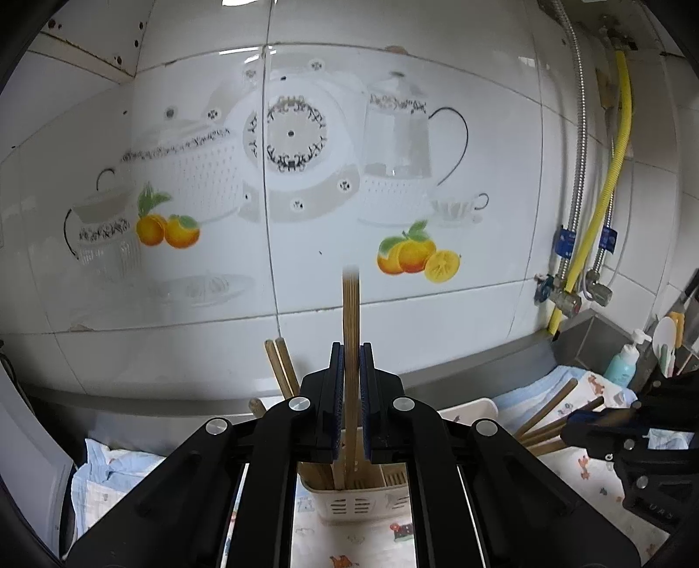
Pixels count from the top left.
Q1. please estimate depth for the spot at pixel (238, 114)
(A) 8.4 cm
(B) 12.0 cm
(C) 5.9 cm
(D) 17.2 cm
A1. D

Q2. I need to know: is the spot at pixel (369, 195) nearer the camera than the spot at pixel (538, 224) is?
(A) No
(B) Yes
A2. B

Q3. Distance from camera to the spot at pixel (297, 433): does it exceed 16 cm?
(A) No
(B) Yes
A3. A

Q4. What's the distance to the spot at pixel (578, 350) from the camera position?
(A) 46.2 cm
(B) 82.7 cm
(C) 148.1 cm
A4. A

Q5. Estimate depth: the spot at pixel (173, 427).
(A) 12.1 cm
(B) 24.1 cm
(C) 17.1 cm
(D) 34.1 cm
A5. B

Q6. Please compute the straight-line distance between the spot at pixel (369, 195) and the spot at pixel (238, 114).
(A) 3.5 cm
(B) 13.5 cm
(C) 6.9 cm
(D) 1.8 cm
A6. B

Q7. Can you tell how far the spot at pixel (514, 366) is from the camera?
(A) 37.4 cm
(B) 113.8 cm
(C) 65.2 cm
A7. A

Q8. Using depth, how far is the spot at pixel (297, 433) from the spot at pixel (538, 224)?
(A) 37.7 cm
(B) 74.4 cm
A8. A

